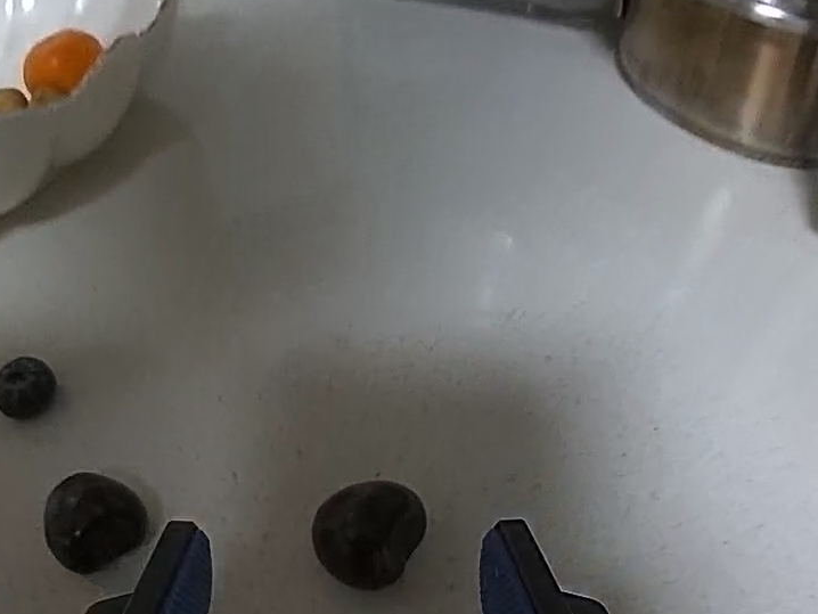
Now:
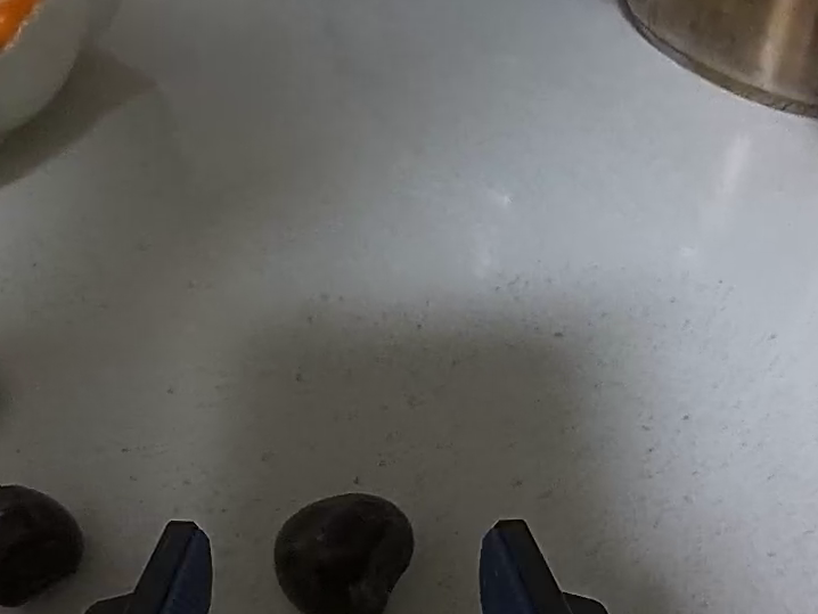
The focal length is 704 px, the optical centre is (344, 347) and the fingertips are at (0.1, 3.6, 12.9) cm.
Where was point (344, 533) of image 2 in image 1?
[370, 512]
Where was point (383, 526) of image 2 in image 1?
[403, 506]
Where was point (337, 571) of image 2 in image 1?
[364, 544]
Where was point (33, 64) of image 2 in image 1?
[95, 109]
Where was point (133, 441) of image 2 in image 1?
[187, 440]
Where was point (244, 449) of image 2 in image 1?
[281, 447]
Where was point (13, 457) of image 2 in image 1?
[80, 452]
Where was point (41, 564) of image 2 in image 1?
[113, 539]
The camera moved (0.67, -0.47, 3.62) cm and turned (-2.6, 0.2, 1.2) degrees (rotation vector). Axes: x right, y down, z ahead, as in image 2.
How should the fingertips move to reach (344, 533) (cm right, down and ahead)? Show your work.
Same point in image 1: (370, 512)
Lens distortion: small
Without the rotation = (370, 512) rotated by (2.6, -0.2, -1.2) degrees = (370, 478)
Disparity in y = 478 - 533 = -55 px
Pixels from centre = 478 - 347 = 131 px
Depth = (focal length * move down - pixels from centre * move ahead) / disparity = (704 * (-0.47) - 131 * 3.62) / (-55) = (-330.88 - 474.22) / (-55) = -805.1 / (-55) = 14.6 cm
Right of the camera = (x - centre x) * depth / focal length = (344 - 344) * 14.6 / 704 = 0.0 cm
Down from the camera = (y - centre y) * depth / focal length = (533 - 347) * 14.6 / 704 = 3.9 cm
From the fingertips = (right, down, depth) - fingertips = (0.0, 3.9, 14.6) - (0.1, 3.6, 12.9) = (-0.1, 0.3, 1.7) cm
Would the fingertips close on that exact spot? no
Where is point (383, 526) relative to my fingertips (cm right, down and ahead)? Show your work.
Same point in image 1: (403, 506)
Lens distortion: small
Without the rotation = (403, 506) rotated by (2.6, -0.2, -1.2) degrees = (403, 471)
Disparity in y = 471 - 526 = -55 px
Pixels from centre = 471 - 347 = 124 px
Depth = (focal length * move down - pixels from centre * move ahead) / disparity = (704 * (-0.47) - 124 * 3.62) / (-55) = (-330.88 - 448.88) / (-55) = -779.76 / (-55) = 14.2 cm
Right of the camera = (x - centre x) * depth / focal length = (383 - 344) * 14.2 / 704 = 0.8 cm
Down from the camera = (y - centre y) * depth / focal length = (526 - 347) * 14.2 / 704 = 3.6 cm
From the fingertips = (right, down, depth) - fingertips = (0.8, 3.6, 14.2) - (0.1, 3.6, 12.9) = (0.7, 0.0, 1.3) cm
Would the fingertips close on that exact spot? maybe
